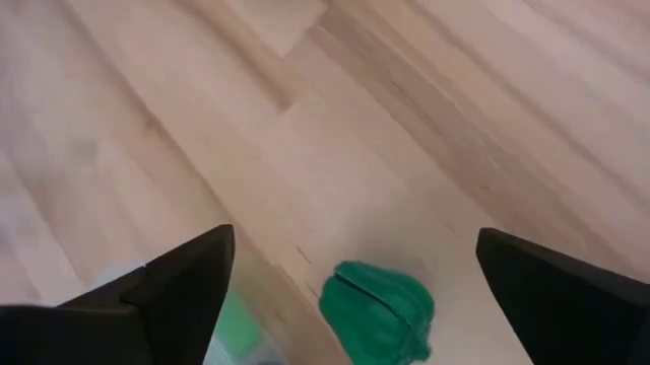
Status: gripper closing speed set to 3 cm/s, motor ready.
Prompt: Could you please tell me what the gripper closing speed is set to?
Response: The gripper closing speed is set to 3 cm/s.

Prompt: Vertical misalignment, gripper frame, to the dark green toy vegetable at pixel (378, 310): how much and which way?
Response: 45 mm down.

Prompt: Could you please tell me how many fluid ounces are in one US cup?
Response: There are 8 US fluid ounces in one US cup.

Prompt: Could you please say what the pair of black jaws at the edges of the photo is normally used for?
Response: They are normally used for gripping and picking up objects.

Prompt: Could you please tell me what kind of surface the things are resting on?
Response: A light wooden surface.

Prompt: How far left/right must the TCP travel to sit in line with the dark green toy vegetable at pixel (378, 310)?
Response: About 14 mm right.

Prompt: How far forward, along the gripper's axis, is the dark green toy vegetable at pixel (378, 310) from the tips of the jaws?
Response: 18 mm in the pointing direction.

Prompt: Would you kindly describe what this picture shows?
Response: Two black gripper fingers are positioned over a light wooden surface, with a dark green, folded or lobed object between them and a partly hidden pale item with some lighter green behind the left finger.

